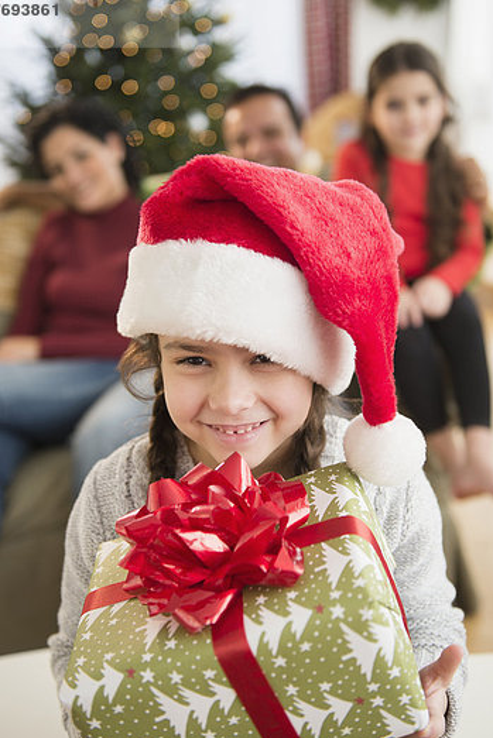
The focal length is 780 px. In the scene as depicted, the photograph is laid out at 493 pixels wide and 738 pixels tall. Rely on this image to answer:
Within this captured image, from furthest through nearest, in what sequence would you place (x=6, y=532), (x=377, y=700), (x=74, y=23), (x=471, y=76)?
(x=471, y=76) > (x=74, y=23) > (x=6, y=532) > (x=377, y=700)

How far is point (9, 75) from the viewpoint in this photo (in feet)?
13.8

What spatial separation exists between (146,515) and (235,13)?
4.48 metres

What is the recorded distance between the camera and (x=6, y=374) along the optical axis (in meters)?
1.77

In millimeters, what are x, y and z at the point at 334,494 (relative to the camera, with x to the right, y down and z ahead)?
(68, 98, 603)

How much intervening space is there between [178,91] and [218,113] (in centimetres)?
18

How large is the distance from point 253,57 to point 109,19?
262 cm

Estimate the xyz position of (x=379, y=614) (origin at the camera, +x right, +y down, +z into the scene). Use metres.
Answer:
(0.09, 0.17, 0.53)

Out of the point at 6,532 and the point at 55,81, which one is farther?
the point at 55,81

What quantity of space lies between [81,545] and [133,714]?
266 millimetres

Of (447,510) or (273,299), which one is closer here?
(273,299)

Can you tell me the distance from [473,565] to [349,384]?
1.31 metres

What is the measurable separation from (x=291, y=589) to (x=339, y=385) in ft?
0.65

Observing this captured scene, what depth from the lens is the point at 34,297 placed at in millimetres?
2036

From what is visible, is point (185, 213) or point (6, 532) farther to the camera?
point (6, 532)

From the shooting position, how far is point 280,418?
2.28 ft

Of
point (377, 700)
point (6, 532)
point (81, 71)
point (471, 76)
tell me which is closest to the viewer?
point (377, 700)

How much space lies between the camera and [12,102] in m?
3.22

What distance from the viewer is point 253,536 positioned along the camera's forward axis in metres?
0.53

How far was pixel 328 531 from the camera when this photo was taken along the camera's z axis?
0.57m

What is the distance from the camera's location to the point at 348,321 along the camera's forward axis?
560 millimetres

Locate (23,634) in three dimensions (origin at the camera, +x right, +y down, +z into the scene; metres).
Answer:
(-0.41, 0.49, 1.45)

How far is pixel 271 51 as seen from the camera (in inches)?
187
